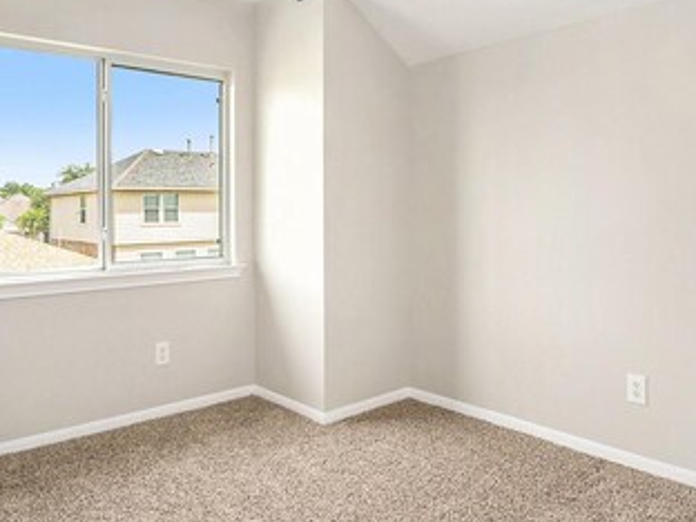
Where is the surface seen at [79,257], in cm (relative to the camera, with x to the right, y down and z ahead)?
(-140, -2, 328)

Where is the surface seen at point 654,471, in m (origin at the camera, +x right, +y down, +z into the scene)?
(1.30, 0.89, 2.84)

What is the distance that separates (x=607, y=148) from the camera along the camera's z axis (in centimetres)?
291

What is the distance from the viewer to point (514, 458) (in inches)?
118

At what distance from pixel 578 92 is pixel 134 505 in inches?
103

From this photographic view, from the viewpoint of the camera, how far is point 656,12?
2.71 meters

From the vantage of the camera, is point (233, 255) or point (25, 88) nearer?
point (25, 88)

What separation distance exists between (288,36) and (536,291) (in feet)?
6.24

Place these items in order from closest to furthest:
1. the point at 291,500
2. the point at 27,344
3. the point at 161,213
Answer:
the point at 291,500, the point at 27,344, the point at 161,213

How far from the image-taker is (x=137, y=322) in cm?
340

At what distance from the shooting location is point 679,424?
9.08ft

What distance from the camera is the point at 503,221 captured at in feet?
11.1

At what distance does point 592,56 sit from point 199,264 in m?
2.32

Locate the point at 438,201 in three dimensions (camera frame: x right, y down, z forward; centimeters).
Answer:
(51, -34, 367)

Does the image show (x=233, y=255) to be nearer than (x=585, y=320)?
No

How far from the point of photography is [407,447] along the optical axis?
10.3 ft

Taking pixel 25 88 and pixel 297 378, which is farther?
pixel 297 378

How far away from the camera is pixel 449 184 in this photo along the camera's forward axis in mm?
3599

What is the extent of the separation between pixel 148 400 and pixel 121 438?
1.01 feet

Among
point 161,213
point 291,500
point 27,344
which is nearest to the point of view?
point 291,500

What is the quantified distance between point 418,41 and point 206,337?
205cm

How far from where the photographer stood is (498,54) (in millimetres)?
3298

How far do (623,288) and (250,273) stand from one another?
6.67 feet
